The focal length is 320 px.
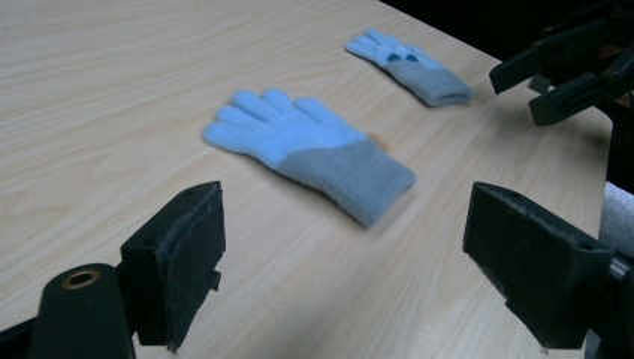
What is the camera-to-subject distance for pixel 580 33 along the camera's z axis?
0.252 m

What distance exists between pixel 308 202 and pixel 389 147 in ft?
0.280

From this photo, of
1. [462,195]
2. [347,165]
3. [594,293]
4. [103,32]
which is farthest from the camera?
[103,32]

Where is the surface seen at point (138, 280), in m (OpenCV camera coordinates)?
(-0.034, 0.020, 0.063)

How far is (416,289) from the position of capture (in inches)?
6.46

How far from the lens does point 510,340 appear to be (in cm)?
15.6

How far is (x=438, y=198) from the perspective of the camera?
0.697 ft

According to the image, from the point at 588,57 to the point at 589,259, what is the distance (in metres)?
0.286

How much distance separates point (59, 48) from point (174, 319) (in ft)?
0.874

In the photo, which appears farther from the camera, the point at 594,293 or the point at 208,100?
the point at 208,100

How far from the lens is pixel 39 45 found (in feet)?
0.770

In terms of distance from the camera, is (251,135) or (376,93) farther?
(376,93)

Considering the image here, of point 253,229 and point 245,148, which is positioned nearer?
point 253,229

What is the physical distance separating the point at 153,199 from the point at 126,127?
0.061m

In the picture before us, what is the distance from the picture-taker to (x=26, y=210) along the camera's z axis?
0.150 metres

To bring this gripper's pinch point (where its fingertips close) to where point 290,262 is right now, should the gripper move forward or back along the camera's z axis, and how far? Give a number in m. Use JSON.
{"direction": "forward", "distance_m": 0.048}

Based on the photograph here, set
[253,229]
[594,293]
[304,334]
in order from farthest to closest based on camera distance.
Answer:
1. [253,229]
2. [304,334]
3. [594,293]

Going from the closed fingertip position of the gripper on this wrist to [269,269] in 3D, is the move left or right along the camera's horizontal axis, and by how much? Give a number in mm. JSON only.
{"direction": "left", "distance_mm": 33}

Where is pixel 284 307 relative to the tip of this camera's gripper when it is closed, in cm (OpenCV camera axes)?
(-2.4, 5.1, 3.3)

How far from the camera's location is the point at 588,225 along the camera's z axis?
8.86 inches

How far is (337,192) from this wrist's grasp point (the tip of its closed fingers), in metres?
0.065

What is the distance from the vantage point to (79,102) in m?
0.205

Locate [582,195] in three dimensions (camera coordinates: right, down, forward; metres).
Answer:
(0.206, 0.013, 0.247)

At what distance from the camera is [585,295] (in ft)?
0.210

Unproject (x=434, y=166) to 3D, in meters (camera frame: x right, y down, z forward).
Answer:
(0.086, -0.009, 0.234)

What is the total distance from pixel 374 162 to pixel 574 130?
0.825 feet

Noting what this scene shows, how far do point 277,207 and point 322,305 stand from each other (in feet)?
0.194
